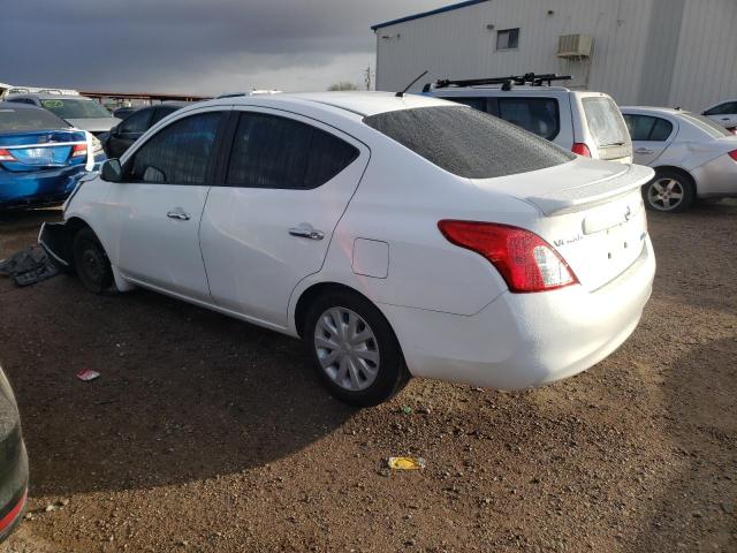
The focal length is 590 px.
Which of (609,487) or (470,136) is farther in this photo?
(470,136)

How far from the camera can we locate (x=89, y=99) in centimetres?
1350

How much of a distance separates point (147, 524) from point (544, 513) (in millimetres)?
1673

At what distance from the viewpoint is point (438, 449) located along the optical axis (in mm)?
2967

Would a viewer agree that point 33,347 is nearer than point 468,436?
No

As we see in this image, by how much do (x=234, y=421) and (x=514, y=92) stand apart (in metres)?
5.67

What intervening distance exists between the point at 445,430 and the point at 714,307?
10.1 ft

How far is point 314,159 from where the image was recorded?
3221 millimetres

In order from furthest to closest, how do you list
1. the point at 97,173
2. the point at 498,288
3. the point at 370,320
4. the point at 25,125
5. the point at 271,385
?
1. the point at 25,125
2. the point at 97,173
3. the point at 271,385
4. the point at 370,320
5. the point at 498,288

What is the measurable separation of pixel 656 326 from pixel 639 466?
1943 mm

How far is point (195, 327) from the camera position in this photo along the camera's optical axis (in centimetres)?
439

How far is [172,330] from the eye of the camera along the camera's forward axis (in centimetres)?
435

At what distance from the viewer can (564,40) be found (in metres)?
18.8

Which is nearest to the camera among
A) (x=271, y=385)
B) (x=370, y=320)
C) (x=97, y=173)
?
(x=370, y=320)

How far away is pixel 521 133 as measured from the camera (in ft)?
12.0

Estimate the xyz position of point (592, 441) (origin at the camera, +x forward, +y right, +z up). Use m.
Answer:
(3.00, 1.15, -0.85)

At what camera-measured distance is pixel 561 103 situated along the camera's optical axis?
22.4 ft

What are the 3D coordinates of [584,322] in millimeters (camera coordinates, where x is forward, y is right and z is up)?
(2607, 959, -202)

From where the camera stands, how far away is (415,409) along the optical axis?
10.9ft

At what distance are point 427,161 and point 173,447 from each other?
1910 millimetres

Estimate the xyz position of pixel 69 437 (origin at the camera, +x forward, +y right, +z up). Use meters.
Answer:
(3.04, -1.55, -0.83)

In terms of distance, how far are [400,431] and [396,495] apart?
509 mm

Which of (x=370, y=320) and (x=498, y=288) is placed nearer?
(x=498, y=288)
